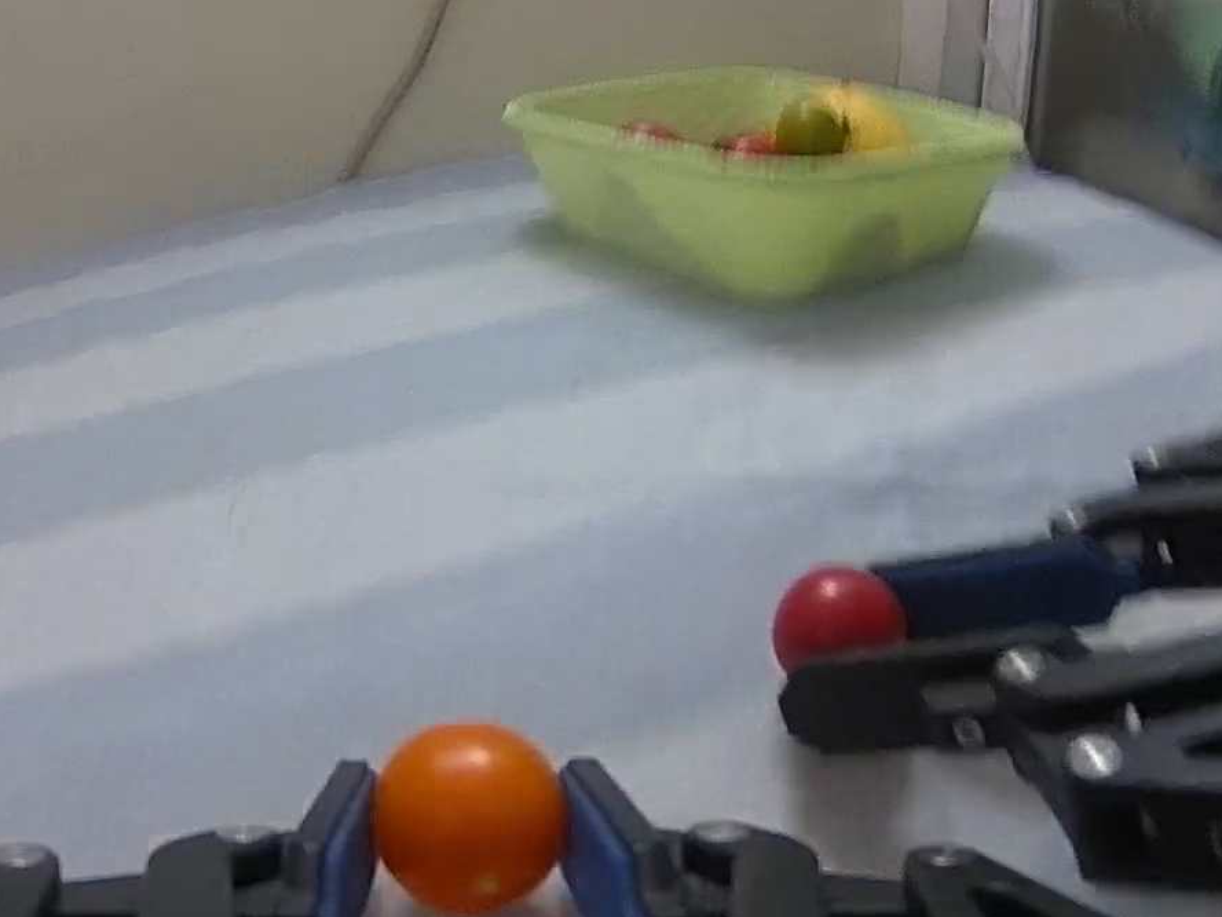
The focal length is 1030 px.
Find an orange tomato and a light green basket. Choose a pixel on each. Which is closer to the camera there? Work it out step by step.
Orange tomato: at (468, 808), depth: about 13.2 cm
Light green basket: at (767, 232), depth: about 31.4 cm
Comparison: 13.2 < 31.4
Answer: orange tomato
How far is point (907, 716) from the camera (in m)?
0.154
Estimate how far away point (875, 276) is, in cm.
34.8
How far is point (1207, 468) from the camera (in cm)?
15.5
